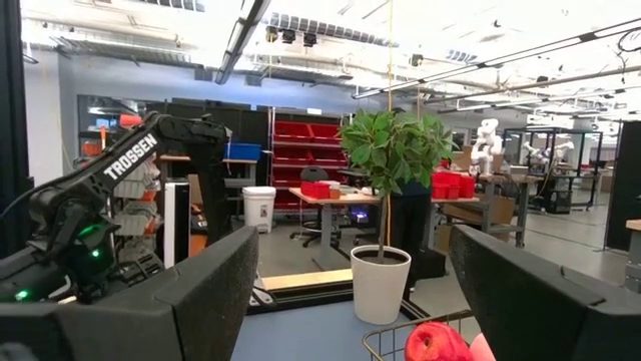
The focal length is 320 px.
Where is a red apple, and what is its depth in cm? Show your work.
Position in the image: (435, 344)
Edge pixels: (407, 341), (464, 341)
Size in the image = 464 − 407 = 57 px
True size ≈ 7.0 cm
Distance = focal length × true size ÷ size in the image = 320 × 7.0 ÷ 57 = 39.3 cm
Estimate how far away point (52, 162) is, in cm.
443.4
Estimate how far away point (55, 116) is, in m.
4.457
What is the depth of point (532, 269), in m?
0.071
